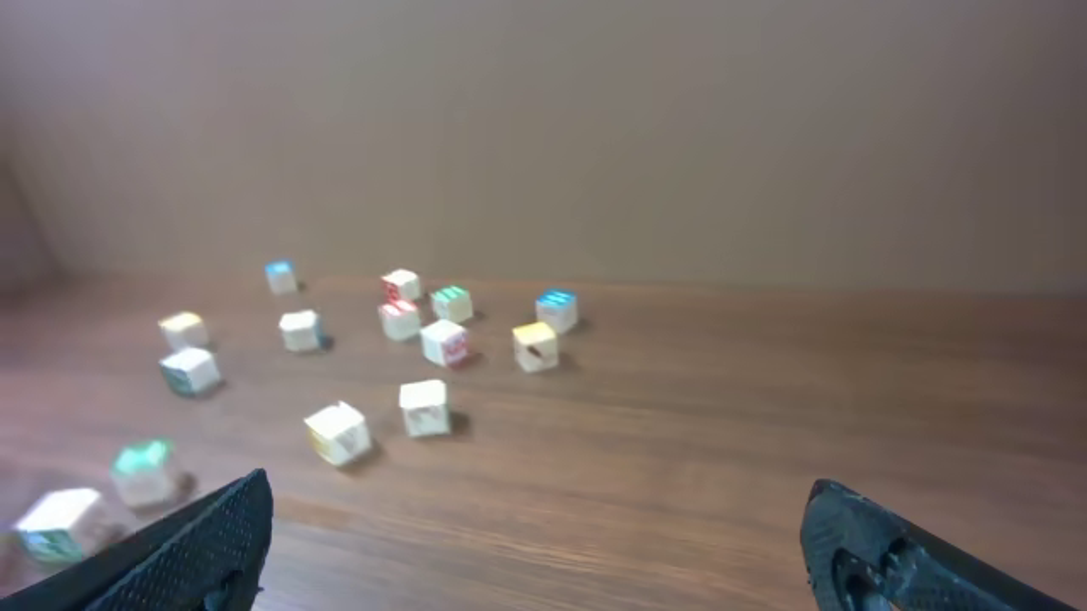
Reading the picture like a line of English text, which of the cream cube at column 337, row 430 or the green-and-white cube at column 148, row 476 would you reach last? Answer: the cream cube
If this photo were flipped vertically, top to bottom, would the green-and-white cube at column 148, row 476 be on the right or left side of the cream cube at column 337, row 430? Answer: left
